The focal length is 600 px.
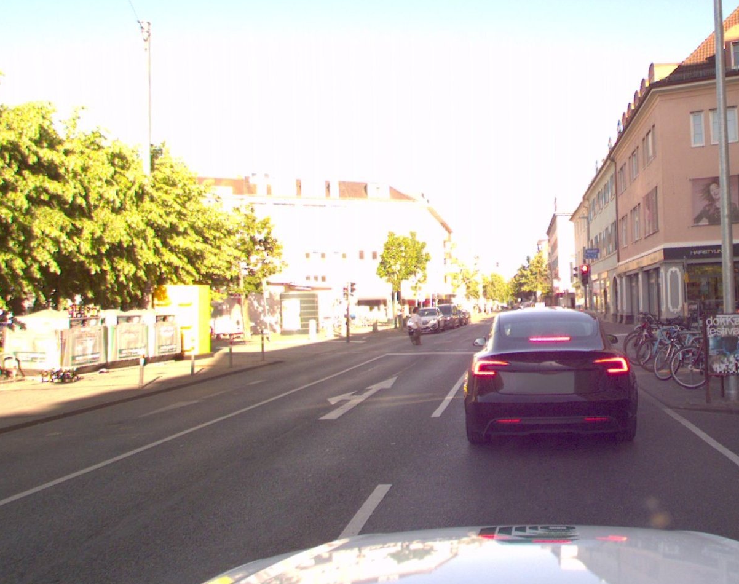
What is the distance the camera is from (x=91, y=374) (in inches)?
690

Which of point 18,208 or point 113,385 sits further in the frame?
point 18,208

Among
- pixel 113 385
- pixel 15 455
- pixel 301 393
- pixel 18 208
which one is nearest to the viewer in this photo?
pixel 15 455

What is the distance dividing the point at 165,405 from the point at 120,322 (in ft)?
23.9

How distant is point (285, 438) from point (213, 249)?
1656 cm

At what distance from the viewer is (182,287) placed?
21832 millimetres

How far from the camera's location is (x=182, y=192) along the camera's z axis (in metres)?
22.3

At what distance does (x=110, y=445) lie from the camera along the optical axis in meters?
8.20

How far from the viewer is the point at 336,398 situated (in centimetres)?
1055

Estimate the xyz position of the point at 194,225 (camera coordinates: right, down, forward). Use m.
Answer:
(-5.75, -2.30, 23.41)

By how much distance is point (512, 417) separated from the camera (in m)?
5.63

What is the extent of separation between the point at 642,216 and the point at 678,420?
84.4 feet

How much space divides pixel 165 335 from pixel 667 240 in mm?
20103

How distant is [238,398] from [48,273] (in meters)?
9.26

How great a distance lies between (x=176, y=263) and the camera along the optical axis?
21.2 metres

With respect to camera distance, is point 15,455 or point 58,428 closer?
point 15,455

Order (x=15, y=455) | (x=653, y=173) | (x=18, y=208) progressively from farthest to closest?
(x=653, y=173) > (x=18, y=208) > (x=15, y=455)

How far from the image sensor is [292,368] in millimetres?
17692

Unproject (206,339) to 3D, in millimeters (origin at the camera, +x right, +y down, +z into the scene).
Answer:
(-5090, 1583, 22217)

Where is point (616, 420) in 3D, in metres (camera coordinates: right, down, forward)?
(2.40, 1.23, 5.36)

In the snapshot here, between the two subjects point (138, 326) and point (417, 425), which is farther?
point (138, 326)

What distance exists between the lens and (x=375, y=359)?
18.4 m

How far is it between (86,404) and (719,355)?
11.1 metres
